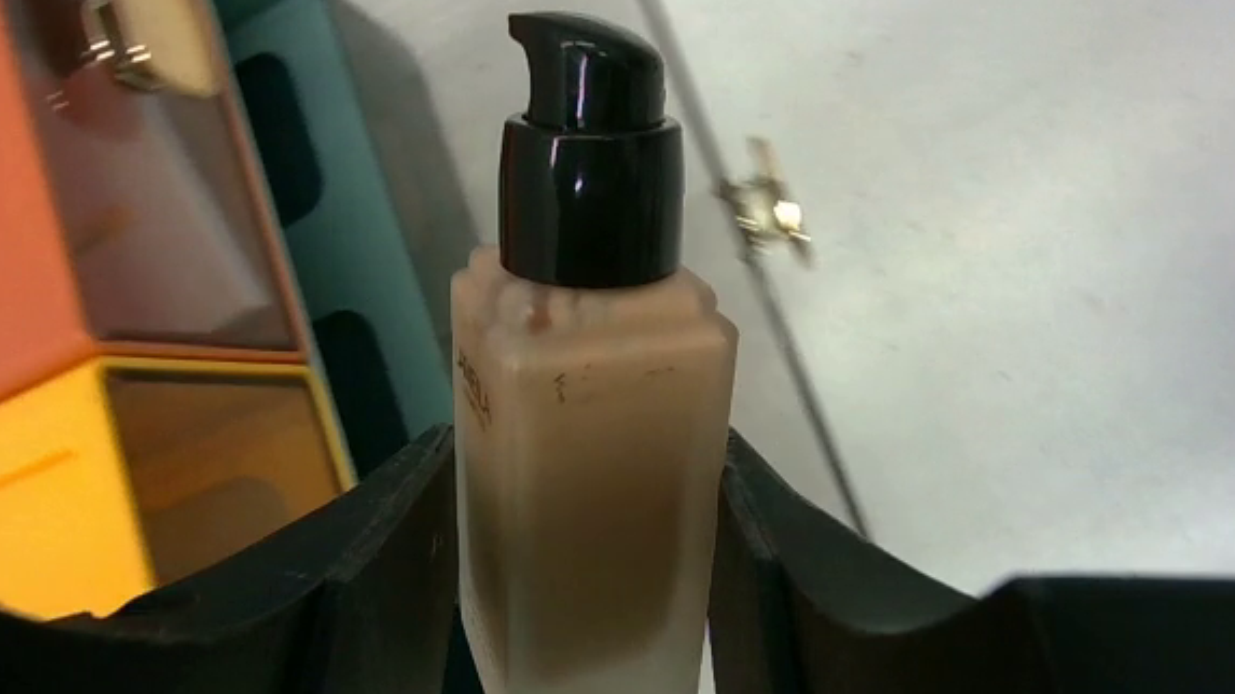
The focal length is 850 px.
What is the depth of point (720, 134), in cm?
36.1
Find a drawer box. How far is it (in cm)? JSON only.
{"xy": [117, 477], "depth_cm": 15.6}
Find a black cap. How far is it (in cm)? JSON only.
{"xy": [591, 184], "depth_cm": 9.4}
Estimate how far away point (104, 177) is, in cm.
17.8
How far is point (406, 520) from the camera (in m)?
0.102
